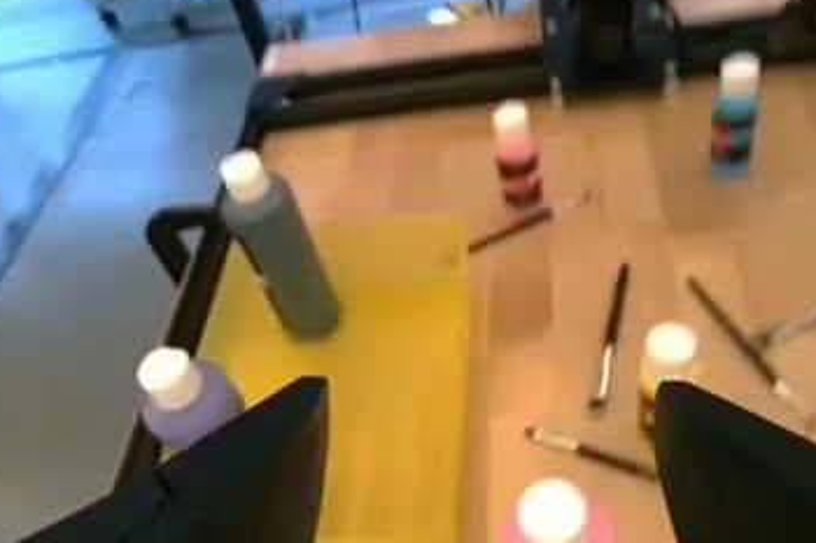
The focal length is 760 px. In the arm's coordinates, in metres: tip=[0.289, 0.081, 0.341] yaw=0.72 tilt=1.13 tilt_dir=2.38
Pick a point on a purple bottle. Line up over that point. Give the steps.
Purple bottle: at (192, 404)
Going straight down, the gripper lands: below the image
Gap right in the image ≈ -0.175 m
Gap up in the image ≈ 0.168 m
Image right, in the arm's axes = (cos(yaw), sin(yaw)) = (cos(0.72), sin(0.72)) = (0.752, 0.659)
Image up, in the arm's axes = (-sin(yaw), cos(yaw)) = (-0.659, 0.752)
Move = gap right * image right + gap up * image up = -0.175 * (0.752, 0.659) + 0.168 * (-0.659, 0.752) = (-0.242, 0.011) m
Target = tip + move = (0.289, 0.081) + (-0.242, 0.011) = (0.047, 0.092) m
Length of the move = sqrt((-0.242)^2 + 0.011^2) = 0.242 m
Lined up to begin with (within 0.02 m)? 0.242 >= 0.02, so no
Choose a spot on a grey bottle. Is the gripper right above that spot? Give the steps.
Grey bottle: at (259, 206)
Going straight down, the gripper lands: below the image
Gap right in the image ≈ -0.160 m
Gap up in the image ≈ 0.324 m
Image right, in the arm's axes = (cos(yaw), sin(yaw)) = (cos(0.72), sin(0.72)) = (0.752, 0.659)
Image up, in the arm's axes = (-sin(yaw), cos(yaw)) = (-0.659, 0.752)
Move = gap right * image right + gap up * image up = -0.160 * (0.752, 0.659) + 0.324 * (-0.659, 0.752) = (-0.334, 0.138) m
Target = tip + move = (0.289, 0.081) + (-0.334, 0.138) = (-0.045, 0.219) m
Length of the move = sqrt((-0.334)^2 + 0.138^2) = 0.361 m
Lined up (within 0.02 m)? 0.361 >= 0.02, so no
